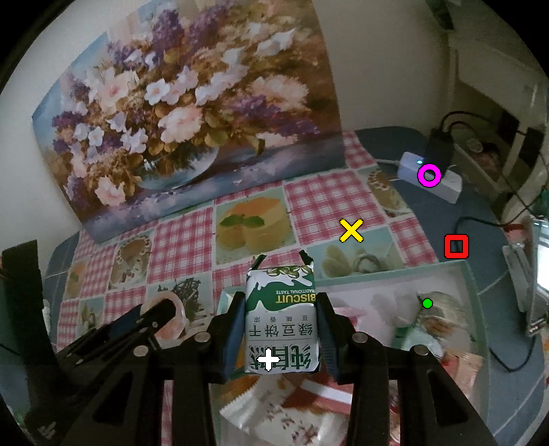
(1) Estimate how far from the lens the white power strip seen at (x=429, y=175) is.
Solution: 255 mm
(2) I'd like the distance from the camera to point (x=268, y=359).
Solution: 96 mm
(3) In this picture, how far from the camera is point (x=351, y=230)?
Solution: 264 mm
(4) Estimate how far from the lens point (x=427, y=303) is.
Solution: 162 mm
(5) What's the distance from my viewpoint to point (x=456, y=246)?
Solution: 214 mm
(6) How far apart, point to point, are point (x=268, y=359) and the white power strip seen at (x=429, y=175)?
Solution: 332 mm
